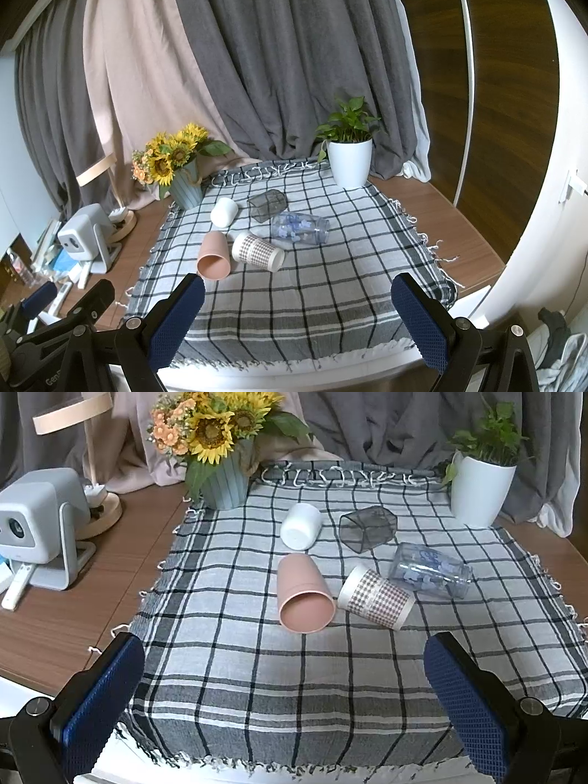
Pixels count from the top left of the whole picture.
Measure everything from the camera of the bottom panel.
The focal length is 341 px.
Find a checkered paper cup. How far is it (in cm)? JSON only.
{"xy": [376, 597], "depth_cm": 43.1}
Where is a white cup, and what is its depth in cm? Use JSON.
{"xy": [301, 524], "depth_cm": 57.8}
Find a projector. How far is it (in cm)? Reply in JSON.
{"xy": [33, 524], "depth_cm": 42.6}
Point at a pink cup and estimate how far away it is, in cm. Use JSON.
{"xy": [303, 593], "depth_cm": 45.5}
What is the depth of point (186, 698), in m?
0.363
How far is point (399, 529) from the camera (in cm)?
66.1
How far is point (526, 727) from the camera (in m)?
0.055
